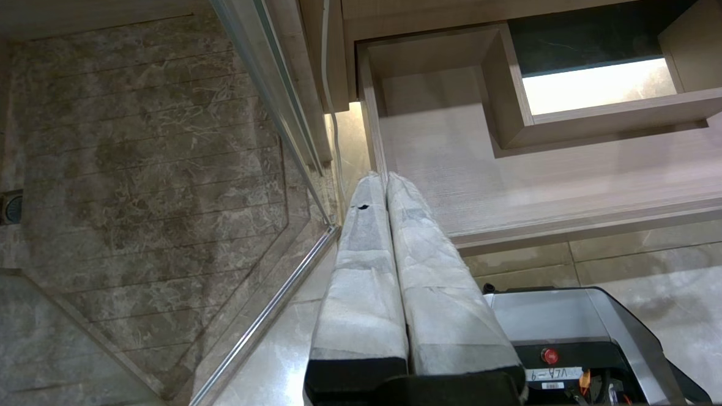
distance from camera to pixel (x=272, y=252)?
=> ~94.0 cm
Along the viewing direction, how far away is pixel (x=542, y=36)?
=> ~86.2 cm
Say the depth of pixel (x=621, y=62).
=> ~84.6 cm
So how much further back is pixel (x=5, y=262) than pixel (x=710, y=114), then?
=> ~19.1 cm
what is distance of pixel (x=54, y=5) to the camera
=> ~102.0 cm
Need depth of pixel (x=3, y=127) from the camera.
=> ~104.4 cm
